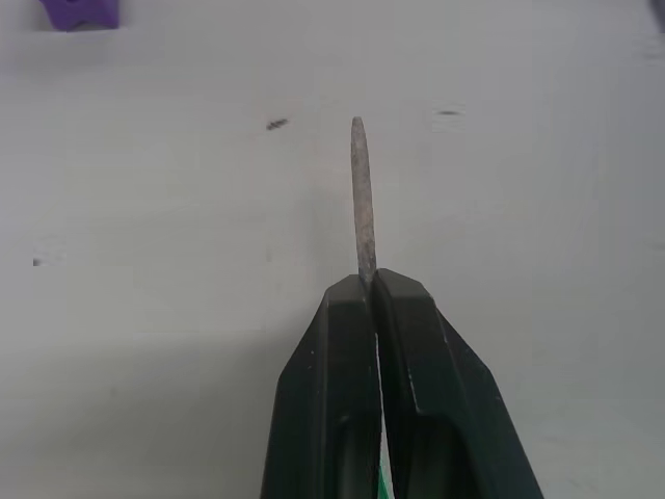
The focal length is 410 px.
Input: Please report how much more distance separates the camera from the spot at pixel (319, 252) than from the spot at pixel (367, 286). Measure in inches.
Output: 1.2 inches
Input: For this image, determine the depth of the spot at pixel (368, 259). Measure in inches.
Output: 4.2 inches
Input: So how far is the spot at pixel (463, 108) from the spot at pixel (319, 252) in inches?
Output: 3.0 inches
Input: Distance of the spot at pixel (368, 259) relative to the spot at pixel (387, 287) in inches?
Output: 1.1 inches
Input: Estimate the depth separation of the spot at pixel (270, 251) relative to the spot at pixel (414, 469). Measure in inches.
Output: 2.3 inches
Input: How long would a straight line from the spot at pixel (414, 469) to the spot at pixel (367, 286) be in inches?
Output: 1.5 inches
Input: How much extra distance from the camera does the spot at pixel (463, 108) have compared with the spot at pixel (387, 287) in inches?
Output: 2.7 inches
